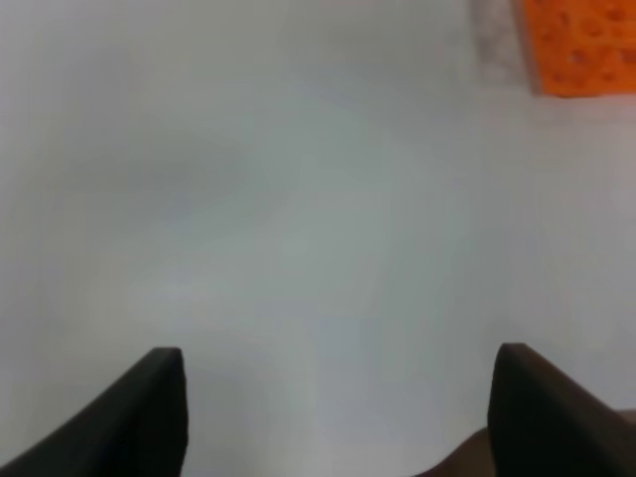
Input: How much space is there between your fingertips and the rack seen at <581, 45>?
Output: approx. 34.3cm
